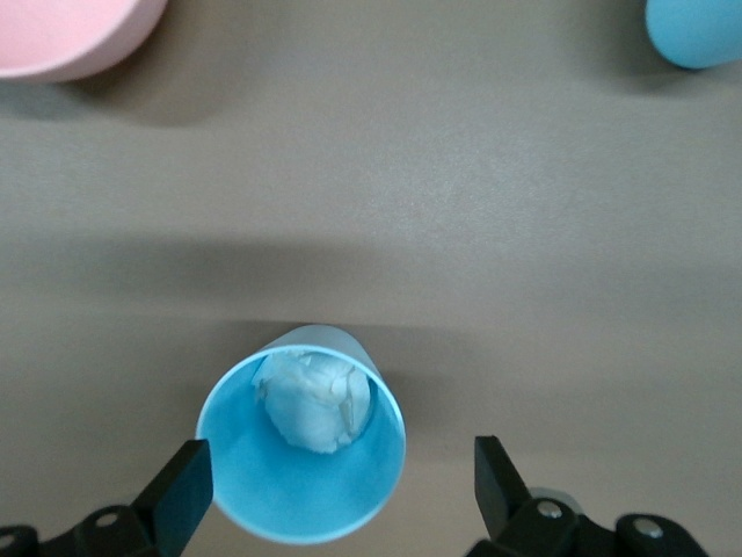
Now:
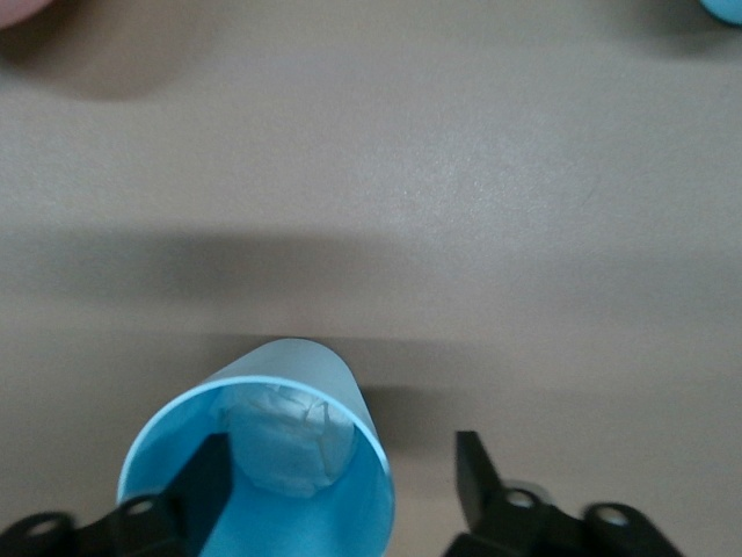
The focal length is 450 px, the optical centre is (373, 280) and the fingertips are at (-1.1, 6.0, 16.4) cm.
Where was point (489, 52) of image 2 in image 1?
[483, 89]
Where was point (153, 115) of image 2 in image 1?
[205, 138]
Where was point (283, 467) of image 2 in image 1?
[312, 427]
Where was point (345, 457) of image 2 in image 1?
[363, 420]
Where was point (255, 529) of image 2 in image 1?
[289, 479]
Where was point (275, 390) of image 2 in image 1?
[306, 364]
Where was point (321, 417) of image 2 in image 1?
[344, 386]
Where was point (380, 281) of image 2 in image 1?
[391, 277]
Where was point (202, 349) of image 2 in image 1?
[239, 333]
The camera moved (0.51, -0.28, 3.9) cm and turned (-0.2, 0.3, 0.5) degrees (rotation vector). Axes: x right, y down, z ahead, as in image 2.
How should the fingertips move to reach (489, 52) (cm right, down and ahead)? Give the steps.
Match in image 1: (483, 89)
Lens distortion: small
Without the rotation = (483, 89) rotated by (0.2, -0.3, -0.5) degrees = (479, 86)
Shift in y = 86 - 52 = 34 px
Pixels from centre = 86 - 280 = -194 px
Depth = (focal length × move down - pixels from centre × move ahead) / shift = (450 × (-0.28) - (-194) × 3.9) / 34 = (-126 - (-756.6)) / 34 = 630.6 / 34 = 18.5 cm
Right of the camera = (x - centre x) × depth / focal length = (489 - 373) × 18.5 / 450 = 4.8 cm
Down from the camera = (y - centre y) × depth / focal length = (52 - 280) × 18.5 / 450 = -9.4 cm
Offset = (right, down, depth) - fingertips = (4.8, -9.4, 18.5) - (-1.1, 6.0, 16.4) = (5.9, -15.4, 2.1) cm
Between the fingers? no
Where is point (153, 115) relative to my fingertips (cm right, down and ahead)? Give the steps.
Match in image 1: (205, 138)
Lens distortion: small
Without the rotation = (205, 138) rotated by (0.2, -0.3, -0.5) degrees = (201, 137)
Shift in x = 201 - 153 = 48 px
Pixels from centre = 201 - 373 = -172 px
Depth = (focal length × move right - pixels from centre × move ahead) / shift = (450 × 0.51 - (-172) × 3.9) / 48 = (229.5 - (-670.8)) / 48 = 900.3 / 48 = 18.8 cm
Right of the camera ≈ -9.3 cm
Down from the camera ≈ -7.0 cm
Offset = (right, down, depth) - fingertips = (-9.3, -7.0, 18.8) - (-1.1, 6.0, 16.4) = (-8.2, -13.0, 2.4) cm
Between the fingers? no
